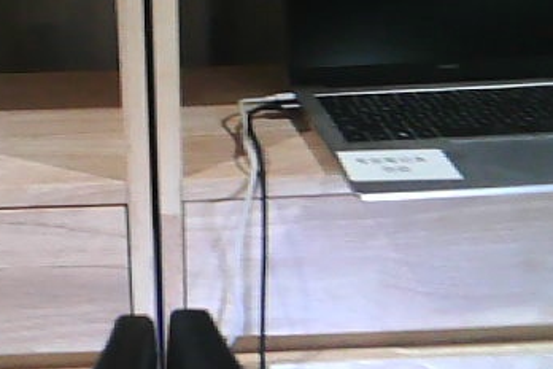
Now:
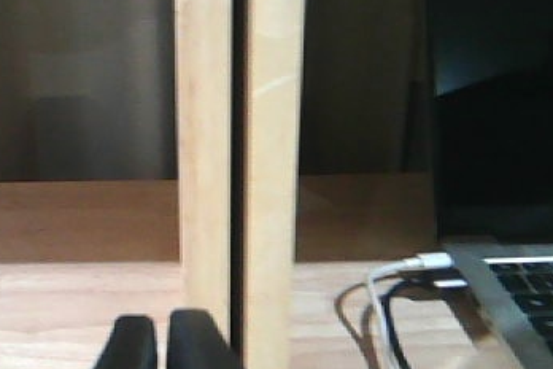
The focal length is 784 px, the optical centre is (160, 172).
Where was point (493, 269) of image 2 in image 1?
[318, 98]
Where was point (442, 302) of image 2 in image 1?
[286, 119]
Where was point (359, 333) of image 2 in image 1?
[234, 132]
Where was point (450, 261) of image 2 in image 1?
[294, 96]
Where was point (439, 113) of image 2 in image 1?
[289, 10]
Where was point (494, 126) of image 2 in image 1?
[325, 15]
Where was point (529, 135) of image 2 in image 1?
[347, 21]
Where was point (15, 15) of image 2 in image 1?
out of view
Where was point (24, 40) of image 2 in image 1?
out of view
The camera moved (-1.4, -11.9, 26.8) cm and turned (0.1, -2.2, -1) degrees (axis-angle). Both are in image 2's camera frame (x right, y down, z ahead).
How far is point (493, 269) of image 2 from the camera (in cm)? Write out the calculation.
Match in image 1: (318, 98)
Lens distortion: small
Corrected for the turn = (318, 98) rotated by (-0.1, 2.2, 1) degrees = (351, 102)
Parallax in y = 102 − 269 = -167 px
Pixels from centre = 102 − 172 = -70 px
Depth = (focal length × move down − pixels from centre × move ahead) / parallax = (784 × (-11.9) − (-70) × 26.8) / (-167) = (-9329.6 − (-1876)) / (-167) = -7453.6 / (-167) = 44.6 cm
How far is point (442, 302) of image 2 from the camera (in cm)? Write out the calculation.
Match in image 1: (286, 119)
Lens distortion: small
Corrected for the turn = (286, 119) rotated by (-0.1, 2.2, 1) degrees = (318, 122)
Parallax in y = 122 − 302 = -180 px
Pixels from centre = 122 − 172 = -50 px
Depth = (focal length × move down − pixels from centre × move ahead) / parallax = (784 × (-11.9) − (-50) × 26.8) / (-180) = (-9329.6 − (-1340)) / (-180) = -7989.6 / (-180) = 44.4 cm
